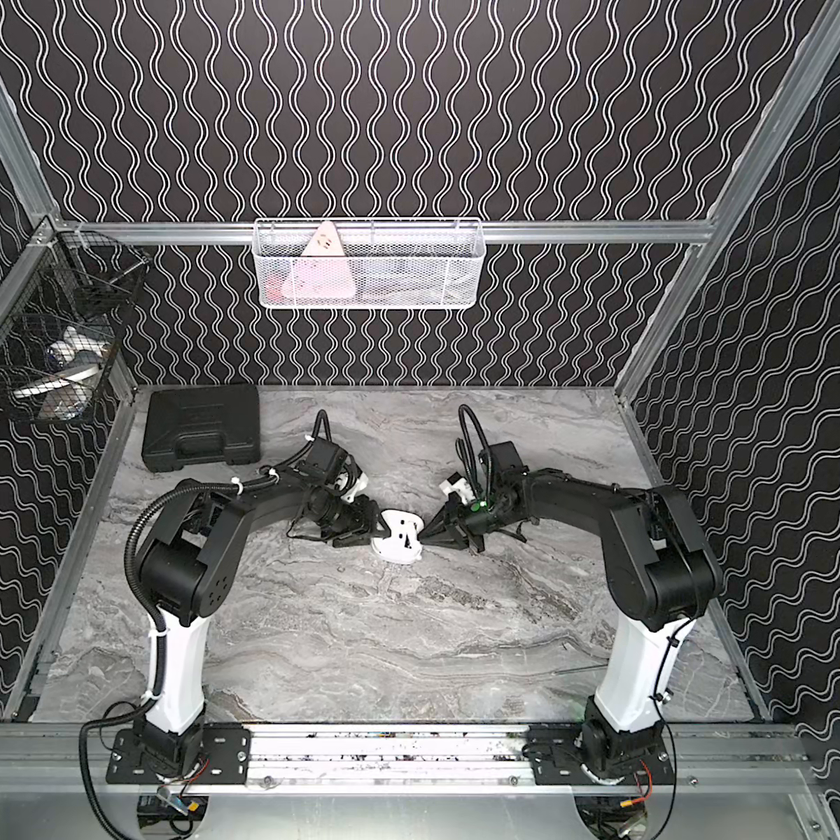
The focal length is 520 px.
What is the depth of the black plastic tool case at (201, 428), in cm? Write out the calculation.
Real size ~ 24.1 cm
Endpoints: (142, 431), (260, 424)
Size in the image = sqrt((260 - 142)**2 + (431 - 424)**2) = 118 px
Distance from the camera = focal length * real size / size in the image = 520 * 24.1 / 118 = 106.2 cm
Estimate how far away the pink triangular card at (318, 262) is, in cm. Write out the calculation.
Real size ~ 12.2 cm
Endpoints: (318, 226), (318, 299)
Size in the image = 299 - 226 = 73 px
Distance from the camera = focal length * real size / size in the image = 520 * 12.2 / 73 = 86.9 cm
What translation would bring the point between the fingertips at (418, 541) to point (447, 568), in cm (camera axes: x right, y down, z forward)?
5.5, 5.1, 1.4
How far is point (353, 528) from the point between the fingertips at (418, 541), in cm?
13.7
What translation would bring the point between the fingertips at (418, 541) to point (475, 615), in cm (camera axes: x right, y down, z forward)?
9.3, 12.0, -4.0
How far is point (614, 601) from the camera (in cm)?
56.9
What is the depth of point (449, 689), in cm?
81.9
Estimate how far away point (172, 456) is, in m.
1.047
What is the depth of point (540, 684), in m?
0.826
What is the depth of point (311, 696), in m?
0.817
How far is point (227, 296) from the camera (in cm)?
108.8
